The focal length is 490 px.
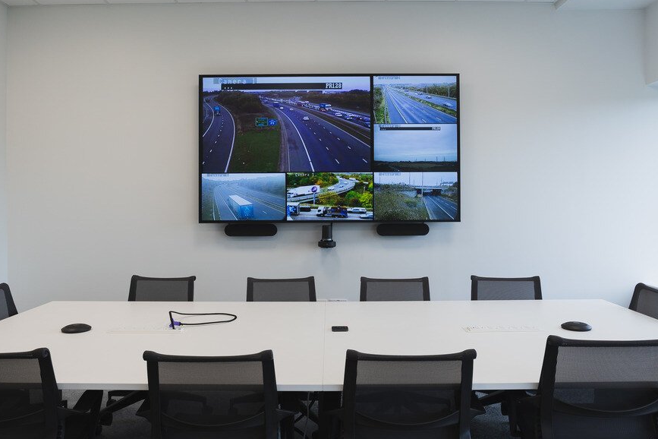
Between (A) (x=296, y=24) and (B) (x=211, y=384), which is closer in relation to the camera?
(B) (x=211, y=384)

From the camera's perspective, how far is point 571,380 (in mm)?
2090

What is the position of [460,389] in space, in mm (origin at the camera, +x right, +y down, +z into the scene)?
(515, 668, 2031)

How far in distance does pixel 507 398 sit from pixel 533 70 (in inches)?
130

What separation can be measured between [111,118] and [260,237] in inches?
73.2

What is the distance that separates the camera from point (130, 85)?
4.61 meters

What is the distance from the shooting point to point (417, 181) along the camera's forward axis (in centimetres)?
465

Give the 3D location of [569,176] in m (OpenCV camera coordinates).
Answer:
(2.31, -0.43, 4.85)

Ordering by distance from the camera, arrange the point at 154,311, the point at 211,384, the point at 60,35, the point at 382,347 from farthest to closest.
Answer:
the point at 60,35, the point at 154,311, the point at 382,347, the point at 211,384

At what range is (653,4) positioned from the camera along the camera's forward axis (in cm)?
466

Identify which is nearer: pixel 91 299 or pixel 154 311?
pixel 154 311

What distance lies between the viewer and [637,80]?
483 centimetres

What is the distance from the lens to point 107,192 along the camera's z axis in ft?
15.3

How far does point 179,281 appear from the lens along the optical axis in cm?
366

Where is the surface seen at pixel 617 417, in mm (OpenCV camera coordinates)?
(1165, 796, 2117)

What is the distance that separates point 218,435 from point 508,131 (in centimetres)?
394

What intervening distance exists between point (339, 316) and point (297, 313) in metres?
0.29

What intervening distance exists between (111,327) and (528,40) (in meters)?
4.43

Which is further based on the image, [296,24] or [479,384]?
[296,24]

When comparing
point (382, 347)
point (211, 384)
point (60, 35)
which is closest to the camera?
point (211, 384)

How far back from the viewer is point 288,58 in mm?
4625

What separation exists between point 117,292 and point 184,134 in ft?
5.46

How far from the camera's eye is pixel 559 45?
4.78m
